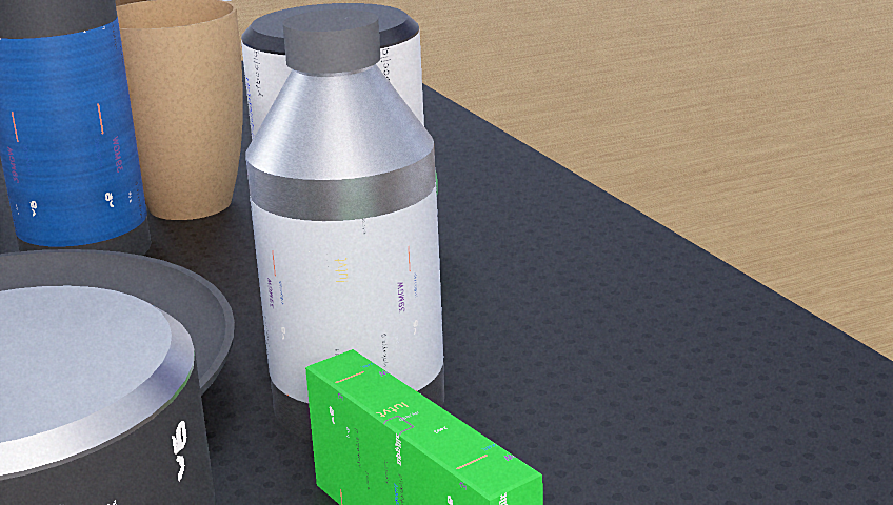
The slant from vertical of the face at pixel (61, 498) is 0 deg.
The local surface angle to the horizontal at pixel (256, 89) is 90 deg.
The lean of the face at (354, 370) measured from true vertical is 90 deg.
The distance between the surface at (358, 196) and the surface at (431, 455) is 9.0 cm.
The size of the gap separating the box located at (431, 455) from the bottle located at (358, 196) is 1.3 cm.
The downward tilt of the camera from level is 24 deg.
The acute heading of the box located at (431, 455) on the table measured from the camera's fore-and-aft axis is 36 deg.
